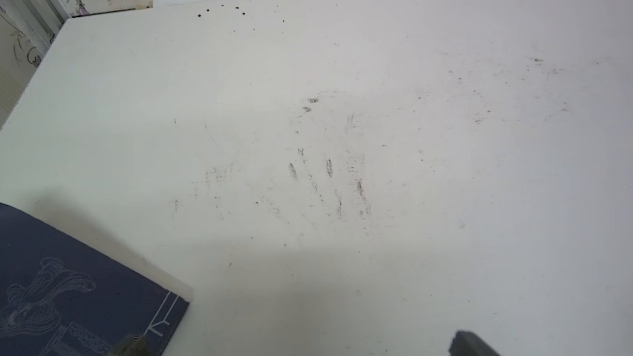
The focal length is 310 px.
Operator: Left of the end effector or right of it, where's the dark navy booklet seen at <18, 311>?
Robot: Left.
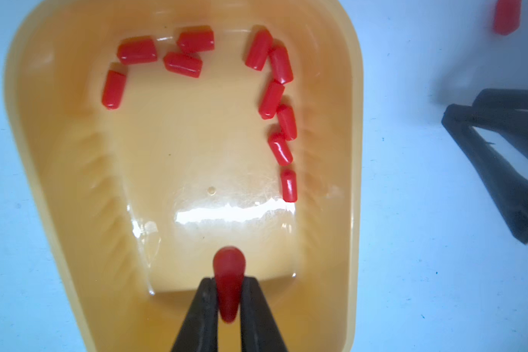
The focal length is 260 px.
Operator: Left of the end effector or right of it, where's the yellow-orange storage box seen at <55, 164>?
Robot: Left.
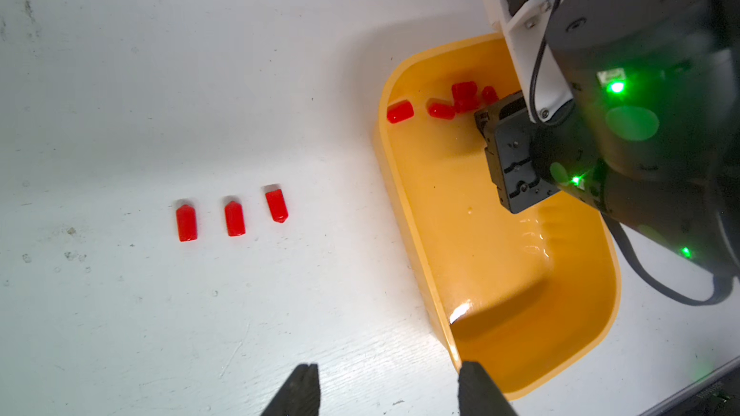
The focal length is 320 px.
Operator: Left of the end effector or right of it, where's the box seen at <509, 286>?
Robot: Right.
